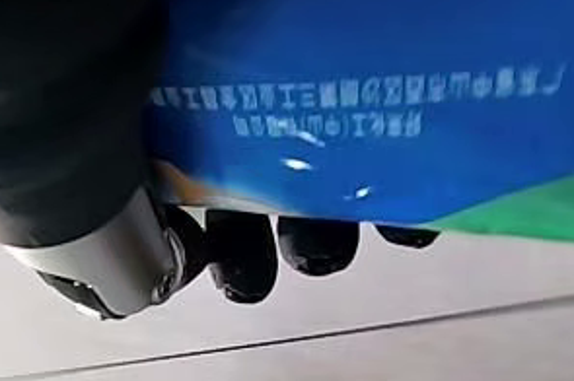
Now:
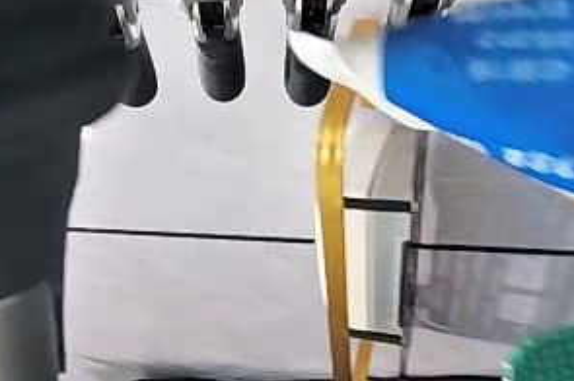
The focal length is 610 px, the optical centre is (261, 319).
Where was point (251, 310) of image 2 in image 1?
[573, 364]
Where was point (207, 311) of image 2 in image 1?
[523, 373]
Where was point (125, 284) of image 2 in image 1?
[435, 362]
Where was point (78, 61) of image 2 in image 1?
on the gripper
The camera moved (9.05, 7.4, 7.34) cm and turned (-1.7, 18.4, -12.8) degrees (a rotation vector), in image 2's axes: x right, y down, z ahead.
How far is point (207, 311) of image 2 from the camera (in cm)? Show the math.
Same point in image 1: (523, 373)
Lens distortion: small
Without the rotation = (523, 373) rotated by (1.7, -18.4, 12.8) degrees = (299, 383)
Parallax in x = 299 − 207 = 92 px
Pixels from centre = 299 − 261 = 38 px
Depth = (focal length × move right − pixels from centre × move ahead) ÷ parallax = (610 × 9.05 − 38 × 7.34) ÷ 92 = (5520.5 − 278.92) ÷ 92 = 5241.58 ÷ 92 = 57.0 cm
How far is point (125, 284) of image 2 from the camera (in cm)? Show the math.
Same point in image 1: (435, 362)
Lens distortion: small
Without the rotation = (435, 362) rotated by (1.7, -18.4, 12.8) degrees = (225, 357)
Parallax in x = 225 − 125 = 100 px
Pixels from centre = 225 − 261 = -36 px
Depth = (focal length × move right − pixels from centre × move ahead) ÷ parallax = (610 × 9.05 − (-36) × 7.34) ÷ 100 = (5520.5 − (-264.24)) ÷ 100 = 5784.74 ÷ 100 = 57.8 cm
